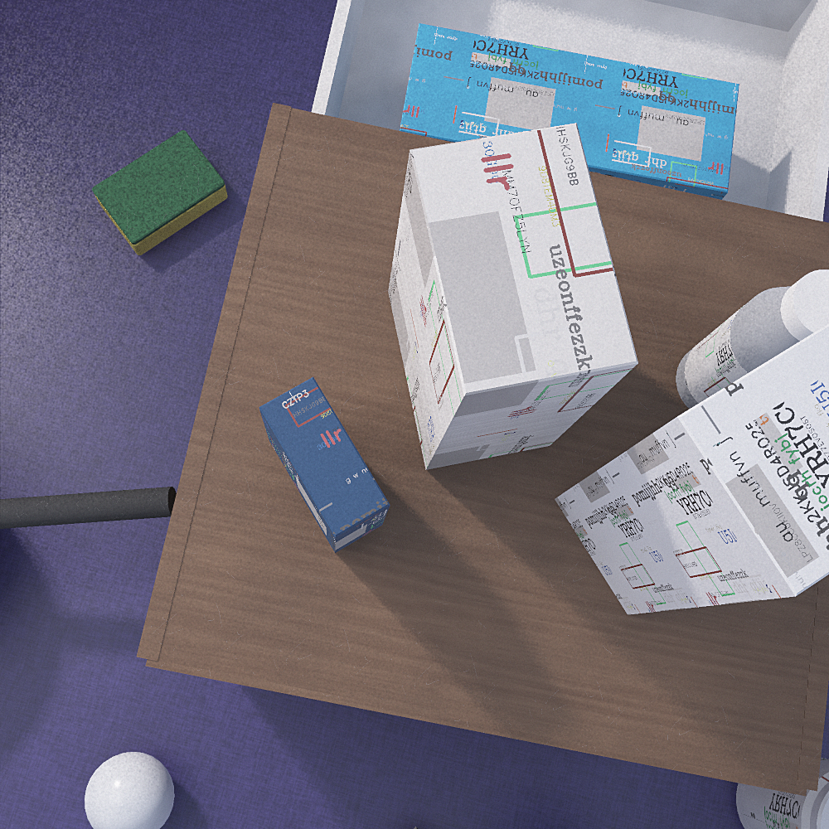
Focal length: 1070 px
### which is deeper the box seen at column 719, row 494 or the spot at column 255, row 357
the spot at column 255, row 357

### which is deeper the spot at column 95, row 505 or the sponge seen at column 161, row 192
the sponge seen at column 161, row 192

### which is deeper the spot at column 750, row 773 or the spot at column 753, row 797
the spot at column 753, row 797

